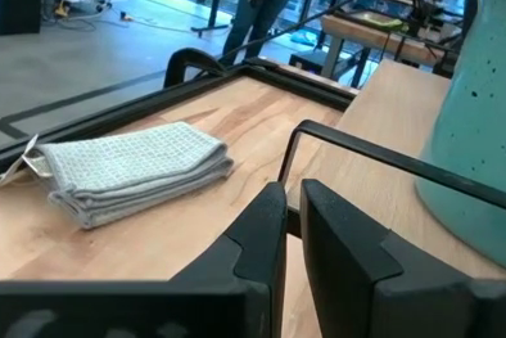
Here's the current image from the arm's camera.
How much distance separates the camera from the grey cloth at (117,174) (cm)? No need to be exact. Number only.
37

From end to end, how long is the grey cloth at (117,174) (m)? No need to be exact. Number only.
0.18

